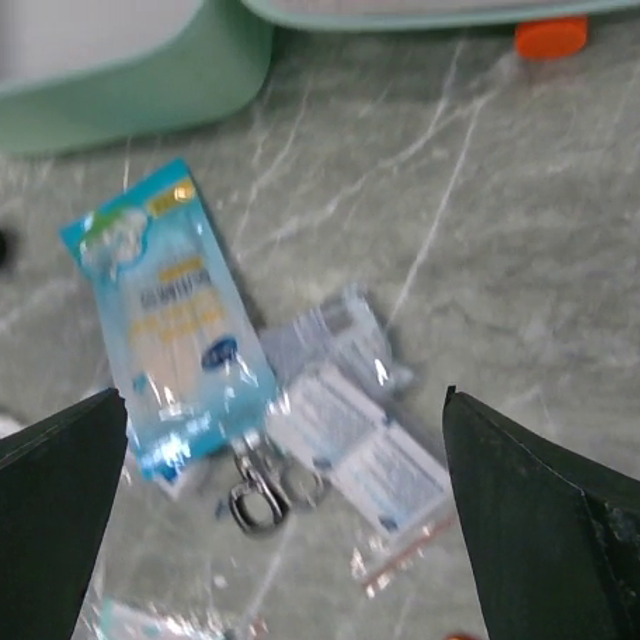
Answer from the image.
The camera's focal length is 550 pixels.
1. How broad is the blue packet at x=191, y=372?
~8.5 cm
